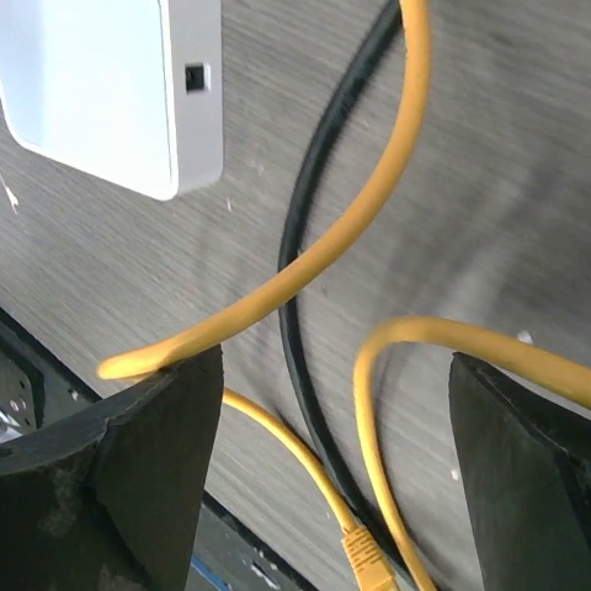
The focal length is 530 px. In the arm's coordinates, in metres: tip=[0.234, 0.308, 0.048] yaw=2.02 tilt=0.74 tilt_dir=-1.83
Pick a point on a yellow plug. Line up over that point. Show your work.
Yellow plug: at (368, 550)
Spot straight below the gripper: (391, 313)
Error right in the picture ≈ 0.002 m
Error up in the picture ≈ -0.097 m
Picture right, in the arm's axes = (cos(yaw), sin(yaw)) = (cos(2.02), sin(2.02)) = (-0.434, 0.901)
Picture up, in the arm's axes = (-sin(yaw), cos(yaw)) = (-0.901, -0.434)
Move = error right × picture right + error up × picture up = 0.002 × (-0.434, 0.901) + (-0.097) × (-0.901, -0.434) = (0.087, 0.044) m
Goal = tip + move = (0.234, 0.308) + (0.087, 0.044) = (0.321, 0.352) m
Distance to move = √(0.087² + 0.044²) = 0.097 m
Lined up already (within 0.02 m)? 0.097 ≥ 0.02, so no
